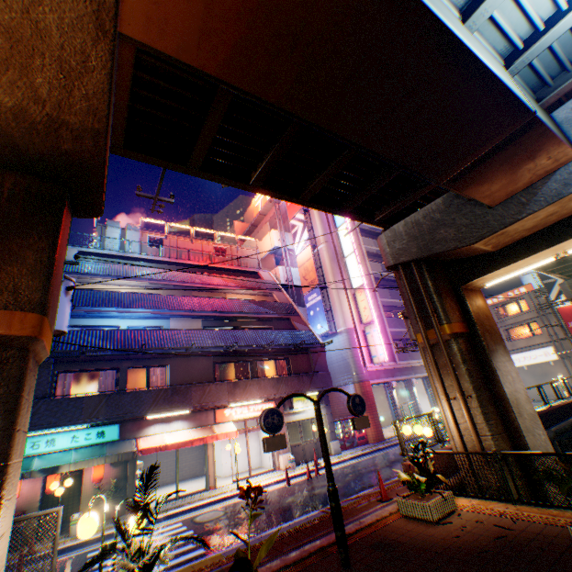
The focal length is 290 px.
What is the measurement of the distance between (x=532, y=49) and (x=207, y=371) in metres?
18.9

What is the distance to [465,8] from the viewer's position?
5351mm

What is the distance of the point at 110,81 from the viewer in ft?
11.1

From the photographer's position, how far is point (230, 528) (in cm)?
1050

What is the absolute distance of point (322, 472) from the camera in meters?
16.7

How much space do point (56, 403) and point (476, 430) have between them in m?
16.6

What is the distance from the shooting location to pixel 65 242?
18.2 ft

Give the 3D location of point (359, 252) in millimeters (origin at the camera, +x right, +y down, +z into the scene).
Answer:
(7867, -3515, 31250)

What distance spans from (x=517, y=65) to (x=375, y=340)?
69.8 ft

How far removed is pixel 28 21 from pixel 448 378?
12115 mm

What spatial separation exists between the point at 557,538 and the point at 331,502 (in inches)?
171

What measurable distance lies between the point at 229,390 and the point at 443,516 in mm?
12292

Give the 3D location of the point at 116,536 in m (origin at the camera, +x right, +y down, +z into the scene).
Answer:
(-2.88, 4.25, 5.04)

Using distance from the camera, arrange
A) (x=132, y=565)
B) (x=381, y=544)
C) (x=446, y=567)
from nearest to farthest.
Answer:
1. (x=132, y=565)
2. (x=446, y=567)
3. (x=381, y=544)

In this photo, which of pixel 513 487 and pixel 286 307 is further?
pixel 286 307

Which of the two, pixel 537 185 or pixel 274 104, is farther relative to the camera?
pixel 537 185

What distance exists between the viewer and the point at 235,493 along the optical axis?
48.0 feet

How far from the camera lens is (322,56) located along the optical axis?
4240 millimetres

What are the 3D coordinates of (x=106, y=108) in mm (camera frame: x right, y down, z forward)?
(-2227, -2196, 3646)

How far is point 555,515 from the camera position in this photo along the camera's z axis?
653 cm

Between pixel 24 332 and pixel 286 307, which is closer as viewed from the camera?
pixel 24 332

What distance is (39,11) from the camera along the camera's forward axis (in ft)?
9.01

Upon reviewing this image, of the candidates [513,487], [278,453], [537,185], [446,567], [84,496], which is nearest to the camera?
[446,567]
